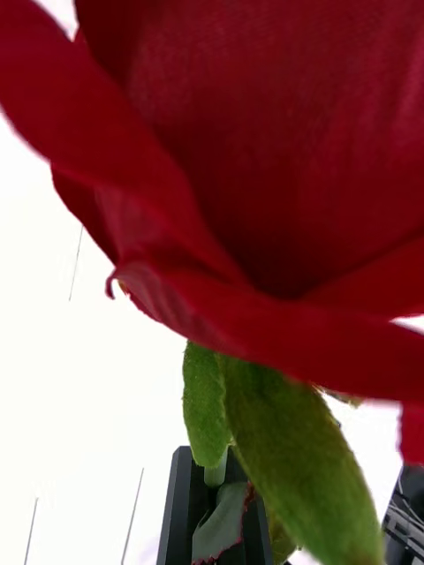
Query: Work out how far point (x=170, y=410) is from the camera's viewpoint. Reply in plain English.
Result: Point (x=170, y=410) lies at roughly 20.8 cm from the camera.
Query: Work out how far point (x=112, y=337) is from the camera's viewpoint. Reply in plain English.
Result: Point (x=112, y=337) lies at roughly 17.4 cm from the camera.
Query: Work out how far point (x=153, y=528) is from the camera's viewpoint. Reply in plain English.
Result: Point (x=153, y=528) lies at roughly 22.9 cm from the camera.
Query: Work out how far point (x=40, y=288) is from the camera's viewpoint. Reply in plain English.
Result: Point (x=40, y=288) lies at roughly 14.7 cm from the camera.
